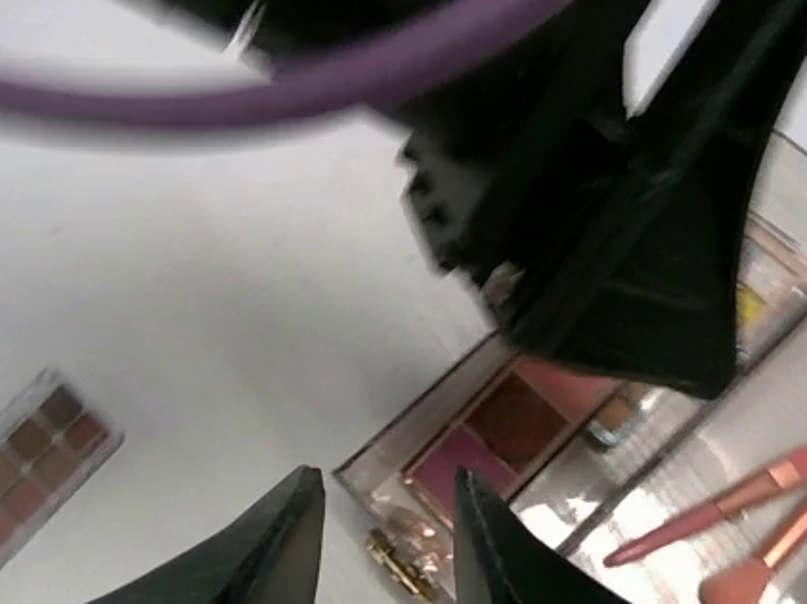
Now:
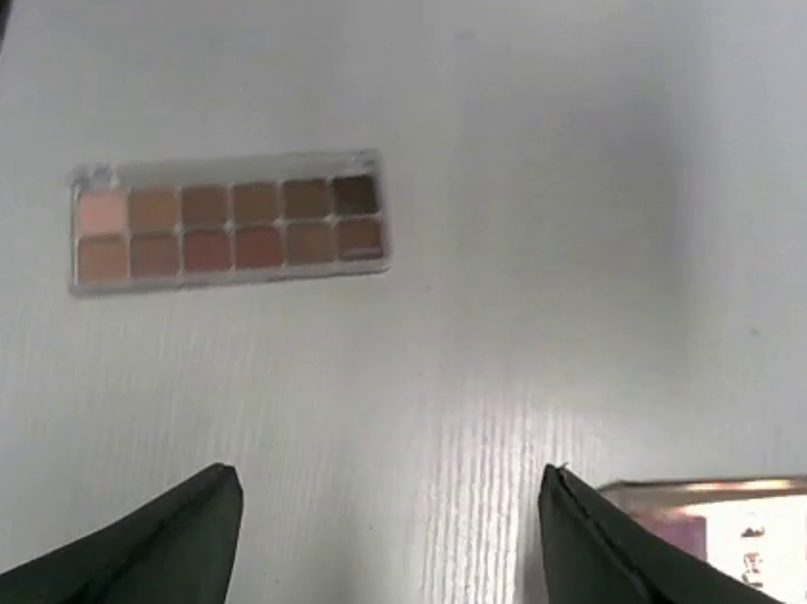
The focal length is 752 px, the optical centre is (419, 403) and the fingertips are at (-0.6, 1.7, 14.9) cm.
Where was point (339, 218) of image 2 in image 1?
[61, 433]
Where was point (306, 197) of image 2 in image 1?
[29, 438]
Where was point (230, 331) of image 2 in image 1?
[53, 568]
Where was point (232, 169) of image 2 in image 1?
out of view
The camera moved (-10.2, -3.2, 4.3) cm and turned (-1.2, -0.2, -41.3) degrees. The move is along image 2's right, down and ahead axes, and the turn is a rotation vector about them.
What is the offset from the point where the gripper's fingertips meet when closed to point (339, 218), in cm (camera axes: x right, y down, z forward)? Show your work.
In image 1: (61, 433)
Lens distortion: small
Corrected for the turn = (61, 433) rotated by (1.2, 0.2, 41.3) degrees = (138, 175)
Disparity in x = 138 - 339 = -201 px
Pixels from centre = 138 - 419 = -281 px
Depth = (focal length · move right - pixels from centre · move ahead) / disparity = (752 · (-10.2) - (-281) · 4.3) / (-201) = (-7670.4 - (-1208.3)) / (-201) = -6462.1 / (-201) = 32.1 cm
Right of the camera = (x - centre x) · depth / focal length = (339 - 419) · 32.1 / 752 = -3.4 cm
Down from the camera = (y - centre y) · depth / focal length = (218 - 403) · 32.1 / 752 = -7.9 cm
From the fingertips = (right, down, depth) - fingertips = (-3.4, -7.9, 32.1) - (-0.6, 1.7, 14.9) = (-2.8, -9.6, 17.2) cm
If I closed now, would that point be between the fingertips? no
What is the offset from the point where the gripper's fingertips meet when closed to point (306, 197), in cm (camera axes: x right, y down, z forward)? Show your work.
In image 1: (29, 438)
Lens distortion: small
Corrected for the turn = (29, 438) rotated by (1.2, 0.2, 41.3) degrees = (110, 158)
Disparity in x = 110 - 306 = -196 px
Pixels from centre = 110 - 419 = -309 px
Depth = (focal length · move right - pixels from centre · move ahead) / disparity = (752 · (-10.2) - (-309) · 4.3) / (-196) = (-7670.4 - (-1328.7)) / (-196) = -6341.7 / (-196) = 32.4 cm
Right of the camera = (x - centre x) · depth / focal length = (306 - 419) · 32.4 / 752 = -4.9 cm
Down from the camera = (y - centre y) · depth / focal length = (197 - 403) · 32.4 / 752 = -8.9 cm
From the fingertips = (right, down, depth) - fingertips = (-4.9, -8.9, 32.4) - (-0.6, 1.7, 14.9) = (-4.3, -10.6, 17.5) cm
If I closed now, would that point be between the fingertips? no
